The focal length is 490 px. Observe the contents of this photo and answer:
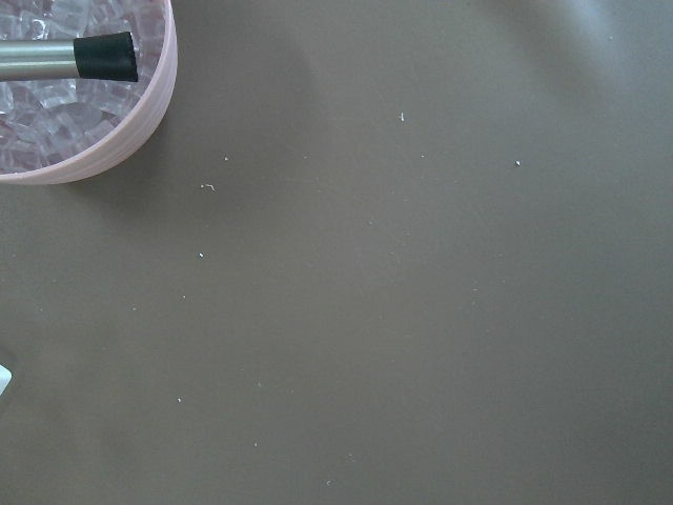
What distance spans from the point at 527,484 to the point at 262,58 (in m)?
0.391

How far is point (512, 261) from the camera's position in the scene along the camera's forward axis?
38.2 cm

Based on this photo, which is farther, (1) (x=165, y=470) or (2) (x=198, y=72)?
(2) (x=198, y=72)

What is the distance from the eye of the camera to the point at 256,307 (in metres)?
0.376

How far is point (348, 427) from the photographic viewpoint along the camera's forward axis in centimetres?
36.3

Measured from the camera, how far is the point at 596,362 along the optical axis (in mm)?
371

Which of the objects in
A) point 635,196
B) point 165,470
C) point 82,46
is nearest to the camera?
point 82,46

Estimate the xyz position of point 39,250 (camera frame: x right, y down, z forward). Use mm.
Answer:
(-232, -4, 381)

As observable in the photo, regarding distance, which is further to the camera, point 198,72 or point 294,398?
point 198,72

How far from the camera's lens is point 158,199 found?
38.8 centimetres

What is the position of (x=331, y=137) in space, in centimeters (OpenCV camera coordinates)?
(-0.4, -9.6, 39.6)

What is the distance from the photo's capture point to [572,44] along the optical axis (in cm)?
41.0

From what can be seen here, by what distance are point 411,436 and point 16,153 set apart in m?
0.348

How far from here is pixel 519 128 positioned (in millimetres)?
398

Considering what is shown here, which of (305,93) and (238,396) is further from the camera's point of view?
(305,93)

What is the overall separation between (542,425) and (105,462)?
0.324 meters

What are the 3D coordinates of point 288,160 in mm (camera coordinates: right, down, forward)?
(-39, -76, 393)

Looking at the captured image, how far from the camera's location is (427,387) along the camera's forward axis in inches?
14.48

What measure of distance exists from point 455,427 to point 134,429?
0.239 metres

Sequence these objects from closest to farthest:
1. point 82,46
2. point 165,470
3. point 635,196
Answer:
1. point 82,46
2. point 165,470
3. point 635,196

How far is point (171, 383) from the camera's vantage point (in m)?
0.367

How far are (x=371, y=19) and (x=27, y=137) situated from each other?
0.281 meters

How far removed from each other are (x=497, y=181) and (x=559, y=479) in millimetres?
229
